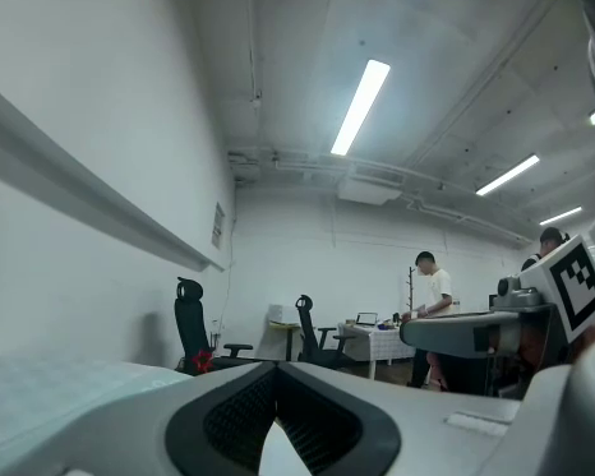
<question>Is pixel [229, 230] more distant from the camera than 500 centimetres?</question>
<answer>No.</answer>
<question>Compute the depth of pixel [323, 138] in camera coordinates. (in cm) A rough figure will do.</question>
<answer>Estimated at 261 centimetres.</answer>
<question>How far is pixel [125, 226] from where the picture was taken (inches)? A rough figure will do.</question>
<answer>Looks like 35 inches.</answer>
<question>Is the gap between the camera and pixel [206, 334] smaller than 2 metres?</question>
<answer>Yes.</answer>
